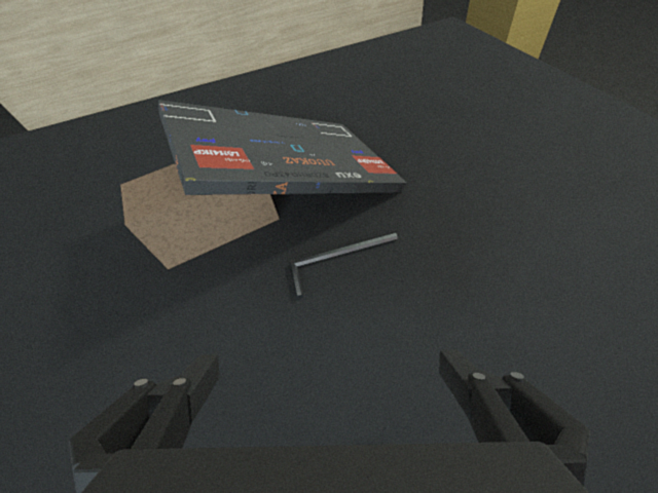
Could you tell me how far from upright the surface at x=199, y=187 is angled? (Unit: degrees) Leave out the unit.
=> 0
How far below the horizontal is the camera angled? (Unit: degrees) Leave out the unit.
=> 52
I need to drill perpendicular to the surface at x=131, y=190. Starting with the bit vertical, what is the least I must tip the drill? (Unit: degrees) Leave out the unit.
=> 0
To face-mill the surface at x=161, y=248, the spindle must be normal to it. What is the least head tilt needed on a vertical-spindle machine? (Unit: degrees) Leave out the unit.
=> 90
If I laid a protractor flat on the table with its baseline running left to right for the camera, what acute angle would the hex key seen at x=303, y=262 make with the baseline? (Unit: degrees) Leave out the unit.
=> 14
